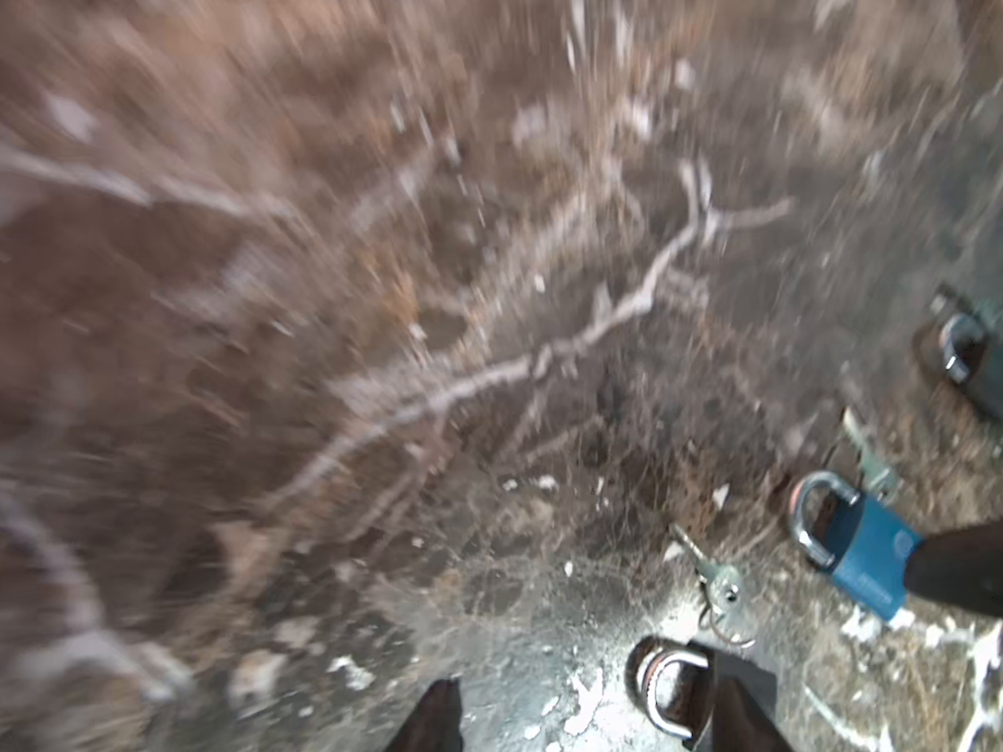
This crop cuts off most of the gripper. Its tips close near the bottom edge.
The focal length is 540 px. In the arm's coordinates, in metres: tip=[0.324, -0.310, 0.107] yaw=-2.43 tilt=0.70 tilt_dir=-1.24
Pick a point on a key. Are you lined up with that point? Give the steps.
Key: pixel (719, 585)
Spot straight below the gripper: (496, 615)
Offset right in the image ≈ 0.083 m
Offset up in the image ≈ 0.005 m
Image right, in the arm's axes = (cos(yaw), sin(yaw)) = (cos(-2.43), sin(-2.43)) = (-0.757, -0.653)
Image up, in the arm's axes = (-sin(yaw), cos(yaw)) = (0.653, -0.757)
Move = offset right · image right + offset up · image up = 0.083 · (-0.757, -0.653) + 0.005 · (0.653, -0.757) = (-0.060, -0.058) m
New position = tip + move = (0.324, -0.310) + (-0.060, -0.058) = (0.264, -0.368) m
Distance to move = √((-0.060)² + (-0.058)²) = 0.083 m
Lined up (within 0.02 m)? 0.083 ≥ 0.02, so no
